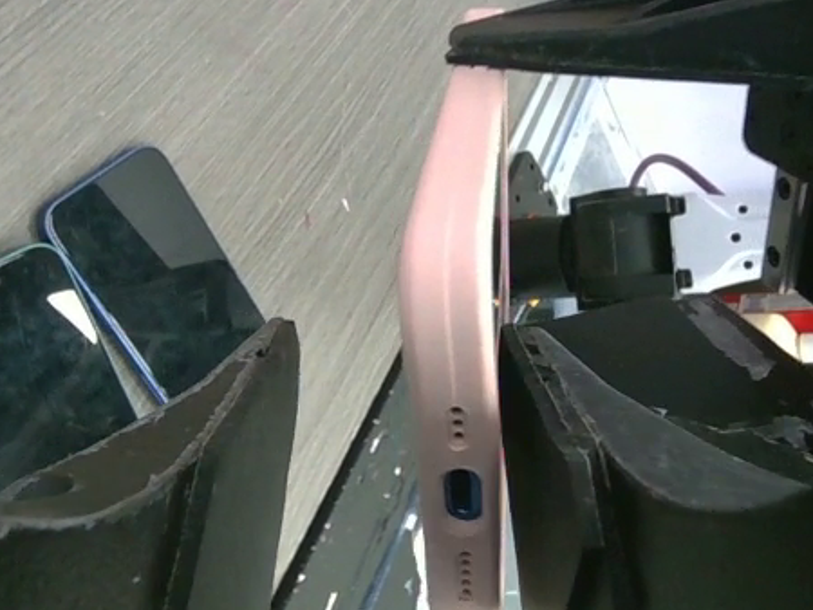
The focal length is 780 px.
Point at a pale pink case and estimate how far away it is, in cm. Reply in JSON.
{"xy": [452, 295], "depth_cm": 10.1}
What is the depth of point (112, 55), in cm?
35.7
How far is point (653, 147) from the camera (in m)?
0.865
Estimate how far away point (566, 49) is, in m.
0.151
